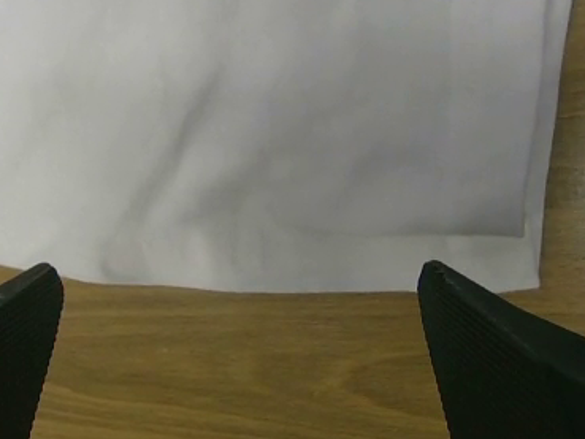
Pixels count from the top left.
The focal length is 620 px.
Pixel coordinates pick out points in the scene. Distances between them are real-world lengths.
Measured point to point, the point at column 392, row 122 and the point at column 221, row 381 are 5 in apart.
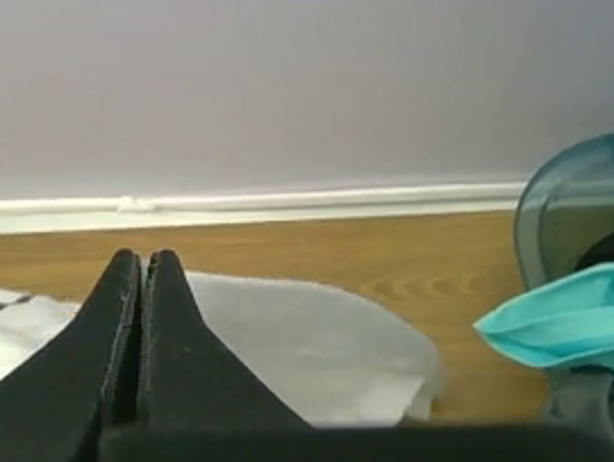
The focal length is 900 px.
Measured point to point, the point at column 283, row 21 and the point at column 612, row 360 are 11 in apart.
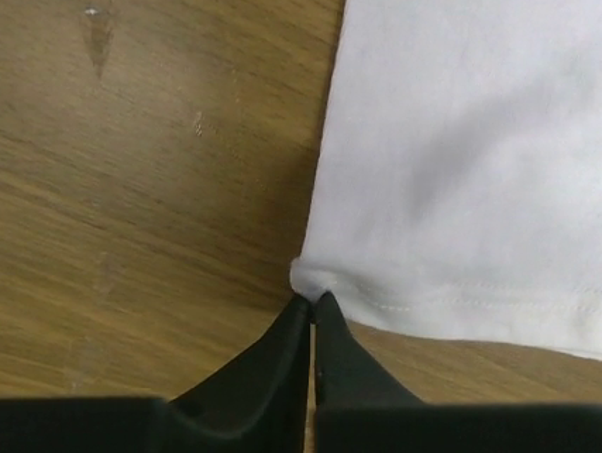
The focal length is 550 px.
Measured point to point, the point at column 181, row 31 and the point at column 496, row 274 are 4 in apart.
